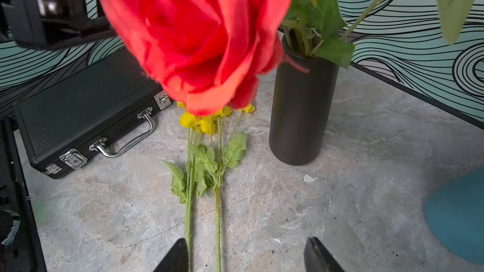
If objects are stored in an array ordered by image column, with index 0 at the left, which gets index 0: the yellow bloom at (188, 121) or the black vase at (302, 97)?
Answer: the yellow bloom
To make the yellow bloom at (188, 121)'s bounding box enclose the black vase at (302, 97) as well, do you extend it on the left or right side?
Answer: right
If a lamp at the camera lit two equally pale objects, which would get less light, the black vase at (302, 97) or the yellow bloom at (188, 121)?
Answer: the yellow bloom
